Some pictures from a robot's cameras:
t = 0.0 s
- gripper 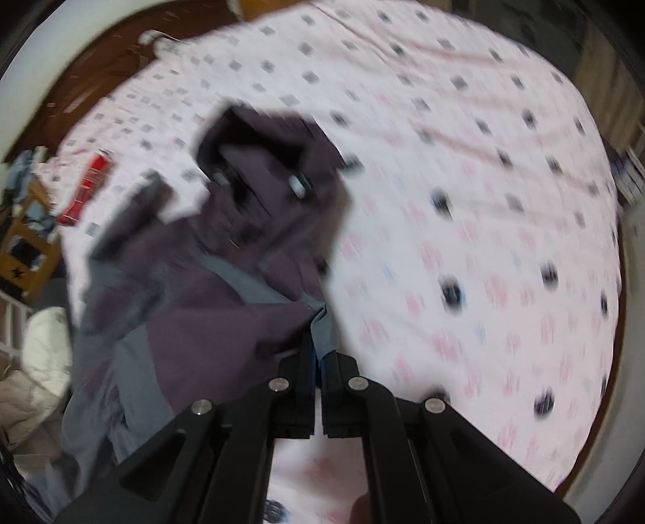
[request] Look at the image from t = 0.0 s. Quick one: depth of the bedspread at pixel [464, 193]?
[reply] 11.0 inches.
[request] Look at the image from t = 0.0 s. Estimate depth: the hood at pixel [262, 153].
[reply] 8.8 inches.
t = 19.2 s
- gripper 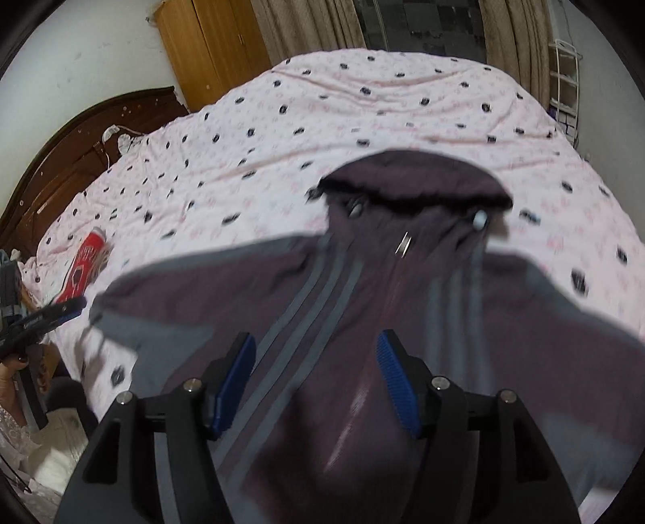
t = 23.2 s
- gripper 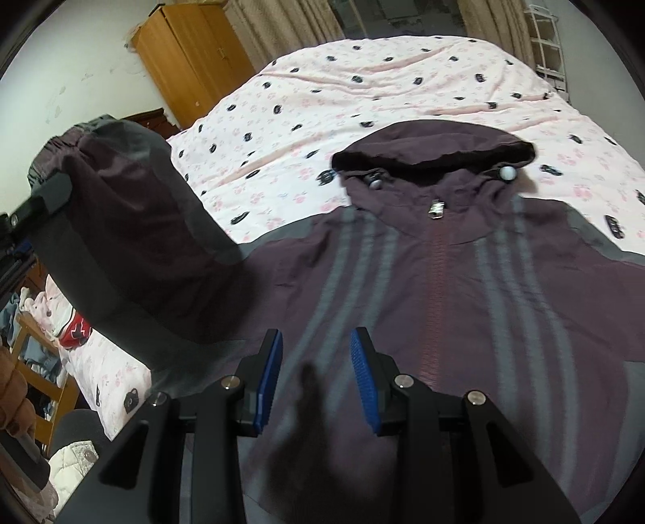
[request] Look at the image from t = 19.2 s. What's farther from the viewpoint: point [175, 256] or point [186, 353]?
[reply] Point [175, 256].
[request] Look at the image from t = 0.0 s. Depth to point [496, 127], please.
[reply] 12.7 inches.
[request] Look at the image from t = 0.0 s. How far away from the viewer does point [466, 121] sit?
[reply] 13.4 inches.
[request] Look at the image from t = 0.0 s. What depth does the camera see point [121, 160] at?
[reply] 19.5 inches.
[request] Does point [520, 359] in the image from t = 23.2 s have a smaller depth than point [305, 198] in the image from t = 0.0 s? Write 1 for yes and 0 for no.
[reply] 1
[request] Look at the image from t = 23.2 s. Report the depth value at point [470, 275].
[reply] 5.8 inches.
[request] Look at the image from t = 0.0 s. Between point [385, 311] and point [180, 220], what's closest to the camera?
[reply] Point [385, 311].
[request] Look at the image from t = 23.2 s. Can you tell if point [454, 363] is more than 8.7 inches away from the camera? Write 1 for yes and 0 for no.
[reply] 0
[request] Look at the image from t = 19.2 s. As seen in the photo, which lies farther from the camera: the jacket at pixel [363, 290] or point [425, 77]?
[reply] Point [425, 77].
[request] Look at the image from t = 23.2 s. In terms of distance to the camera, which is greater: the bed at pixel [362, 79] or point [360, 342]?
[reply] The bed at pixel [362, 79].
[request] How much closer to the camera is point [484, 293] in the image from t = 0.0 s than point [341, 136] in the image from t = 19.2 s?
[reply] 10.4 inches.
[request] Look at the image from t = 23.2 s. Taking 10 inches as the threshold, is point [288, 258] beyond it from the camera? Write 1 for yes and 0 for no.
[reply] 0
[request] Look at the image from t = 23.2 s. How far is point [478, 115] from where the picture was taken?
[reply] 13.0 inches.
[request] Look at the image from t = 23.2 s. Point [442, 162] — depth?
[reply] 8.3 inches.
